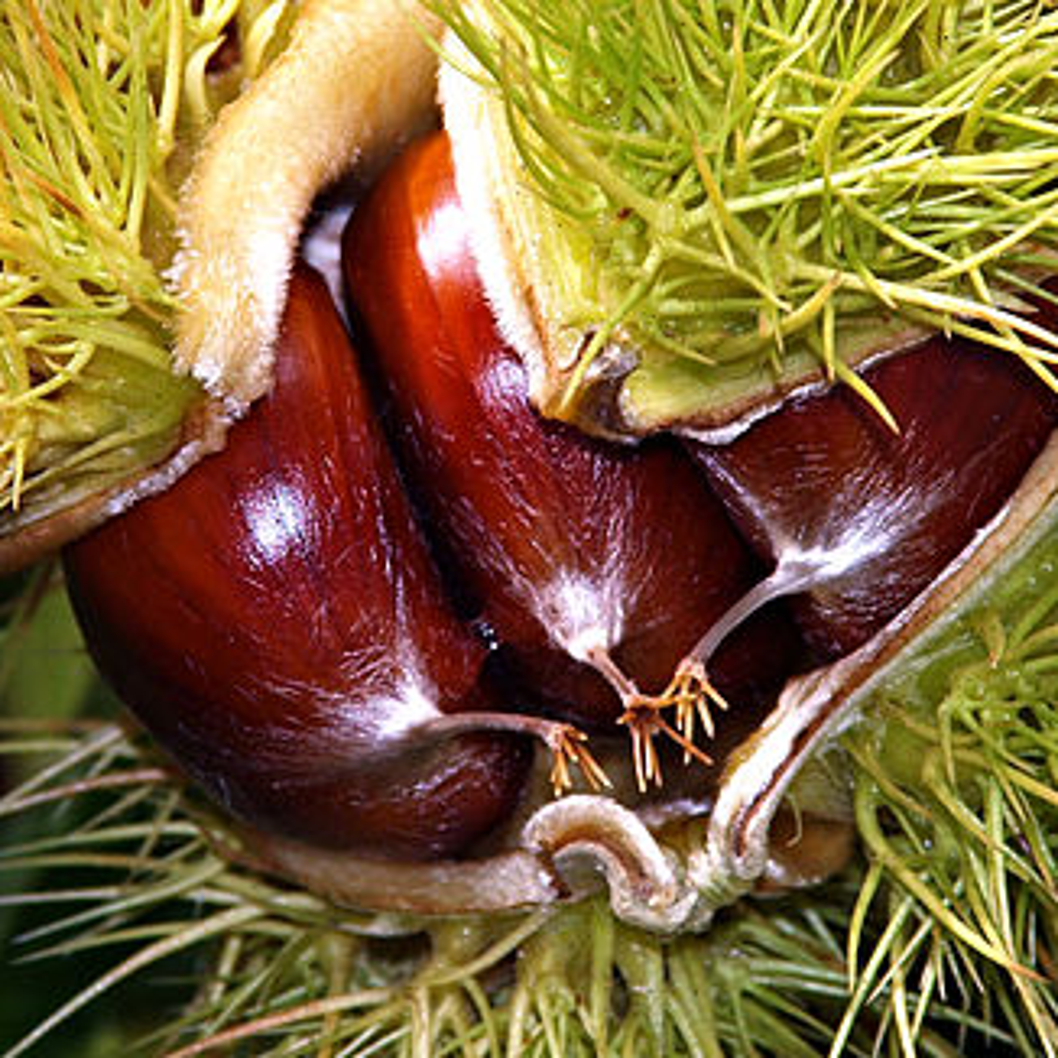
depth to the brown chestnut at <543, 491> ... 174 mm.
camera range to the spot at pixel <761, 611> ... 179 mm.
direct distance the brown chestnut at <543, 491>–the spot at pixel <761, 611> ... 13 mm.
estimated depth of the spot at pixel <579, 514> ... 175 mm.
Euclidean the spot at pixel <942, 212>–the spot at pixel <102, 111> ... 40 mm.
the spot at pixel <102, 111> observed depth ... 173 mm.
